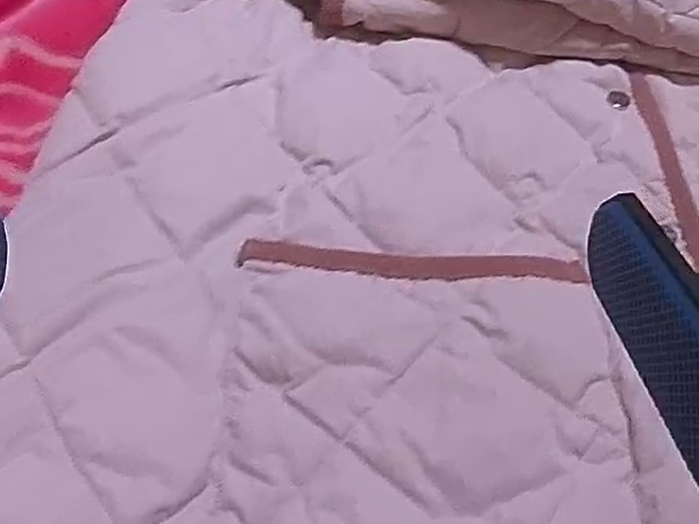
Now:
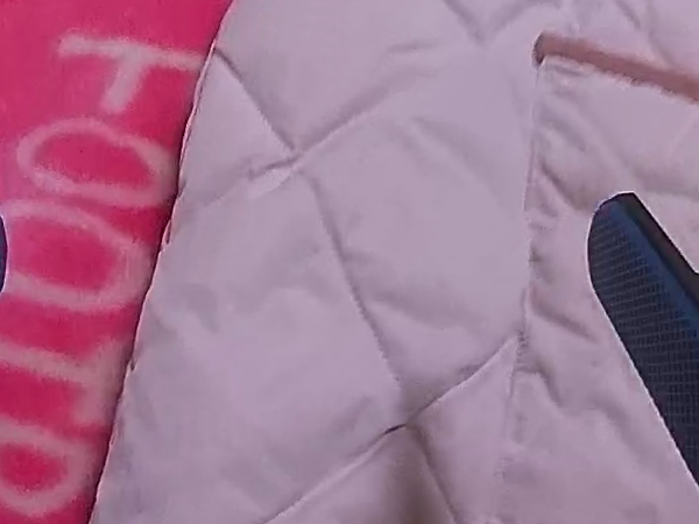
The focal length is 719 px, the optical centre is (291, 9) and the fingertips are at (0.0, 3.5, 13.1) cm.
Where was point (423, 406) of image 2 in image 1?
out of view
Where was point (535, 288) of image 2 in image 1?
[229, 446]
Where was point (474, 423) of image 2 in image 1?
out of view
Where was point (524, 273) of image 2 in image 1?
[216, 435]
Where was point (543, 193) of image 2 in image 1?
[237, 373]
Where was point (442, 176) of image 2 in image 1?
[139, 368]
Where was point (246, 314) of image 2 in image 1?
out of view
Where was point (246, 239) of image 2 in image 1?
out of view
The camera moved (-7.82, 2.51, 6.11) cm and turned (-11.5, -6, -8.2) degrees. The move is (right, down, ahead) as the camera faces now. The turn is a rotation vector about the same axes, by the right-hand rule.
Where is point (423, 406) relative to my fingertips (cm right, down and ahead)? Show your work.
Same point in image 1: out of view, so can't triangulate
Depth ~ 13.8 cm
Right of the camera ~ 2.9 cm
Down from the camera ~ 8.7 cm
From the fingertips = (right, down, depth) - fingertips = (2.9, 8.7, 13.8) - (0.0, 3.5, 13.1) = (2.9, 5.2, 0.7) cm
Between the fingers? no
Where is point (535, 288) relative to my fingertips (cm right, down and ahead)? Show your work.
Same point in image 1: (229, 446)
Lens distortion: too large to triangulate
Depth ~ 16.2 cm
Right of the camera ~ 6.1 cm
Down from the camera ~ 7.0 cm
From the fingertips = (right, down, depth) - fingertips = (6.1, 7.0, 16.2) - (0.0, 3.5, 13.1) = (6.1, 3.5, 3.1) cm
Between the fingers? no
